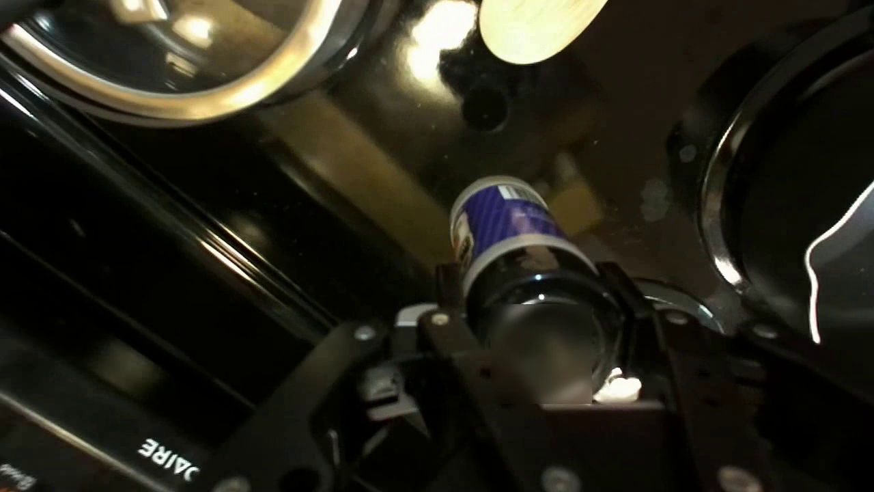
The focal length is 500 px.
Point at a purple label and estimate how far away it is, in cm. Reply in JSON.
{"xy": [505, 212], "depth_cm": 19.8}
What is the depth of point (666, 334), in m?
0.120
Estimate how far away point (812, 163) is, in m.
0.289
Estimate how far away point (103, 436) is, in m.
0.264
